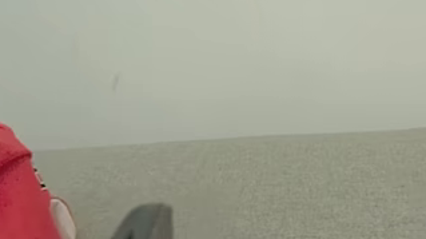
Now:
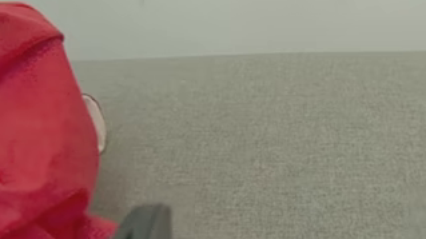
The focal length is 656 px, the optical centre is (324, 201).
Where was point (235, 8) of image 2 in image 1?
[205, 91]
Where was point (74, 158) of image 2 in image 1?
out of view
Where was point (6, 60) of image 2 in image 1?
out of view
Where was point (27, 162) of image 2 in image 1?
out of view
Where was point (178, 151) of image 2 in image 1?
out of view
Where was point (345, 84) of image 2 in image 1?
[311, 172]
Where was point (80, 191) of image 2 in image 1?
out of view
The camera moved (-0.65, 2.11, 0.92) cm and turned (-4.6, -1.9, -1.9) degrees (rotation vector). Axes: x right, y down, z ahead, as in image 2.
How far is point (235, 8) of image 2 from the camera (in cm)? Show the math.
In image 1: (205, 91)
Lens distortion: small
With the camera's turn undone = (205, 91) rotated by (4.6, 1.9, 1.9) degrees = (230, 33)
Shift in y = 33 - 8 = 25 px
Pixels from centre = 33 - 201 = -168 px
Depth = (focal length * move down - pixels from centre * move ahead) / shift = (656 * 2.11 - (-168) * 0.92) / 25 = (1384.16 - (-154.56)) / 25 = 1538.72 / 25 = 61.5 cm
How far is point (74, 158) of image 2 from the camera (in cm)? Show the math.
In image 1: out of view, so can't triangulate
Estimated depth ≈ 24.1 cm
